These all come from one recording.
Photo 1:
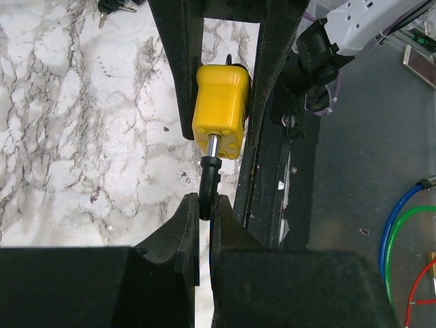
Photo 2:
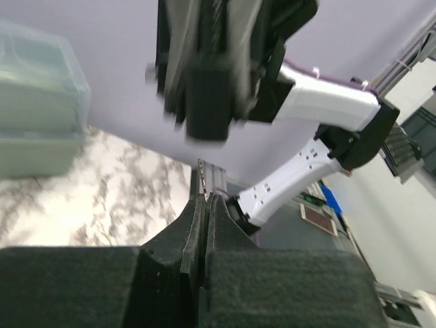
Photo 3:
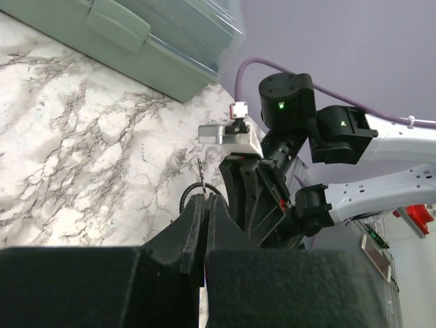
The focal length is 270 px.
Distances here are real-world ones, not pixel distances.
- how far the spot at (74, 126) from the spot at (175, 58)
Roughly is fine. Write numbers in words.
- Two hundred eighteen millimetres
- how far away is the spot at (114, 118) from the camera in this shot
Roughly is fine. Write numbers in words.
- Four hundred eighty-two millimetres
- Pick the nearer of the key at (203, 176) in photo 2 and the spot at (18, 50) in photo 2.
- The spot at (18, 50) in photo 2
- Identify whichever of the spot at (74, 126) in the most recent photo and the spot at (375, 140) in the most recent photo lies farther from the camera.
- The spot at (74, 126) in the most recent photo
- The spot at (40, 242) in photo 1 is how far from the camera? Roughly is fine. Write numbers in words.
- Three hundred thirty-six millimetres
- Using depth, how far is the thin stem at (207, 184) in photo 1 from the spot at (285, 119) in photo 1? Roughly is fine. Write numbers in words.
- Four hundred twenty-five millimetres
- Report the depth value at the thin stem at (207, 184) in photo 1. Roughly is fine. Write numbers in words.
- One hundred thirty millimetres
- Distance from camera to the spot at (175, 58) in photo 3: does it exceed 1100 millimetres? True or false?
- False
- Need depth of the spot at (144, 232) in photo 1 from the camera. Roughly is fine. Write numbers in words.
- Three hundred eighty-four millimetres
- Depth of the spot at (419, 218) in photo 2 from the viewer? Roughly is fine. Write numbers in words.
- Two thousand one hundred twelve millimetres
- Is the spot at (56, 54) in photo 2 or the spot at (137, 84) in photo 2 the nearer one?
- The spot at (56, 54) in photo 2
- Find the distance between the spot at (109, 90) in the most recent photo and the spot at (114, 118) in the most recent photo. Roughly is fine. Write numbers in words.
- Sixty-four millimetres
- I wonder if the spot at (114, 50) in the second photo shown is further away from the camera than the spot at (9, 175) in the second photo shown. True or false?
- True
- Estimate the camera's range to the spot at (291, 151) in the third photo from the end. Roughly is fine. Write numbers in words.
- Five hundred twelve millimetres
